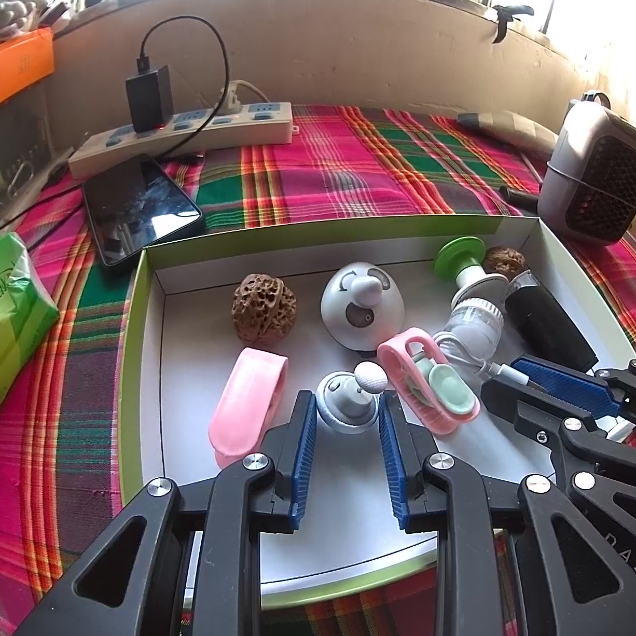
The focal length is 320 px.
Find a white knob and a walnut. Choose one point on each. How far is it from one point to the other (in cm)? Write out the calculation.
White knob: at (371, 377), depth ≈ 10.5 cm
Walnut: at (264, 306), depth ≈ 12.7 cm
Difference in the image plane ≈ 4.8 cm
Depth difference = 12.7 - 10.5 = 2.2 cm
Total distance = sqrt(difference in the image plane^2 + depth difference^2) = sqrt(4.8^2 + 2.2^2) = 5.3 cm
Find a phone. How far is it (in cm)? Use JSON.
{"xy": [135, 206], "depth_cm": 18.6}
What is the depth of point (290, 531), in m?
0.07
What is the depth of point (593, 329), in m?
0.15
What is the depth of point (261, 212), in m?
0.20
